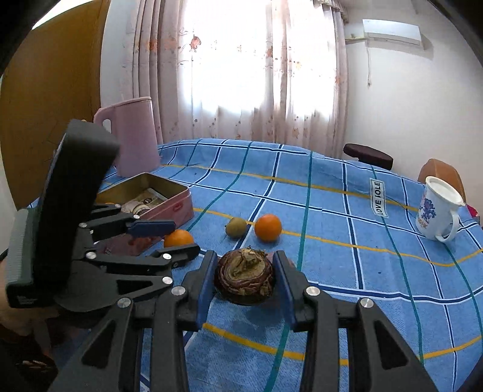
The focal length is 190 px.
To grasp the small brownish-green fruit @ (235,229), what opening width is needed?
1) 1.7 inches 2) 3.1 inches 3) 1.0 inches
3) 1.0 inches
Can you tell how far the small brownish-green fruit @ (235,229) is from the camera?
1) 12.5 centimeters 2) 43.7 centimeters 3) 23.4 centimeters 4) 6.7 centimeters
3) 23.4 centimeters
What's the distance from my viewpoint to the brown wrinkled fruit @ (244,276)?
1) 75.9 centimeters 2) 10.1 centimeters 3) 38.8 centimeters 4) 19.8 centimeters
2) 10.1 centimeters
